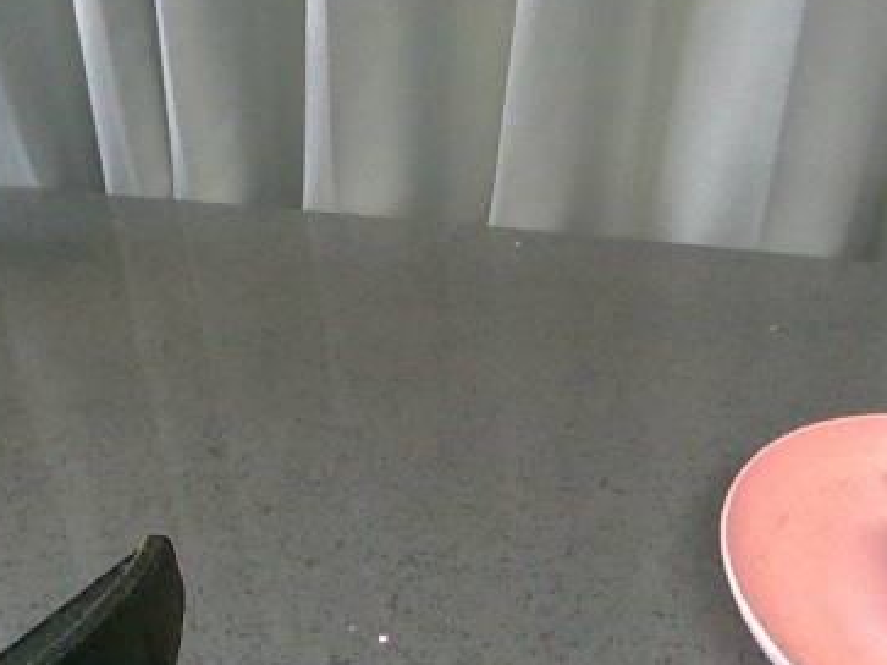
For the fingers to line up with the plate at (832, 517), the hand should shift 16.4 cm to the right.
To be level with the plate, the gripper must still advance 29.5 cm.
